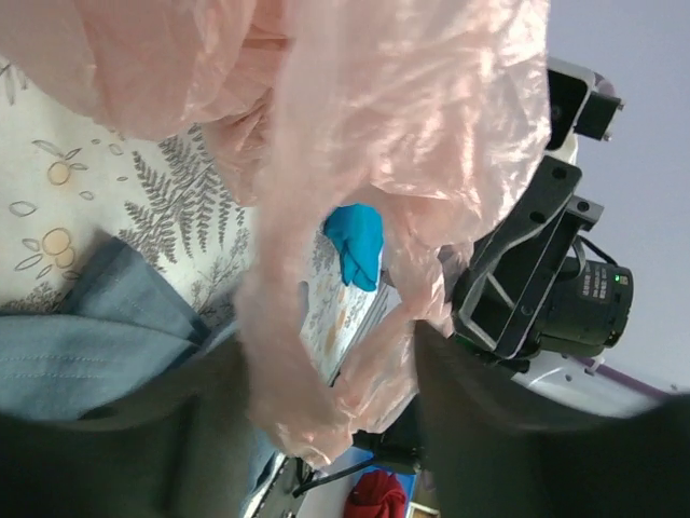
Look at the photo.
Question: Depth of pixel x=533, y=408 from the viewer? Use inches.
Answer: 2.9 in.

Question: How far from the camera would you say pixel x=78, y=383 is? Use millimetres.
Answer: It's about 167 mm away.

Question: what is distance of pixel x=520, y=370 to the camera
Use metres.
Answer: Estimated at 0.346 m.

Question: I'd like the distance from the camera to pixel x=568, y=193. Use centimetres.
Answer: I'd say 22.6 cm.

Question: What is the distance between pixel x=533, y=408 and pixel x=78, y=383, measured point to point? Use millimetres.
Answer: Straight line: 159 mm.

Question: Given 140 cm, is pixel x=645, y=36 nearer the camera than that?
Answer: Yes

